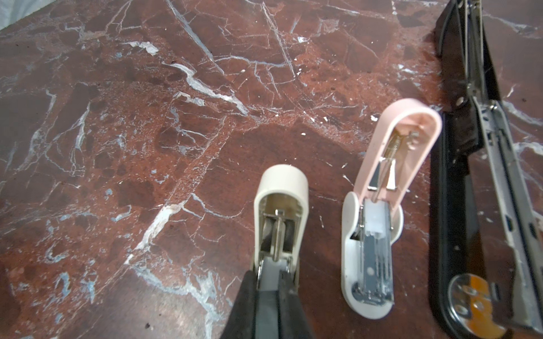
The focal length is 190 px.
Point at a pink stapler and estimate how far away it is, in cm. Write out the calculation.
Location: (408, 128)
Edge pixels: (353, 309), (410, 98)
Size in the image = sqrt((410 - 353)^2 + (309 - 98)^2) = 219 px
True size ≈ 11.0 cm
Depth = focal length * true size / size in the image = 190 * 11.0 / 219 = 9.5 cm
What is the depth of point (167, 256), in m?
0.134
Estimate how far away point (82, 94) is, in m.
0.207
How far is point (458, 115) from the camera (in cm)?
14.5
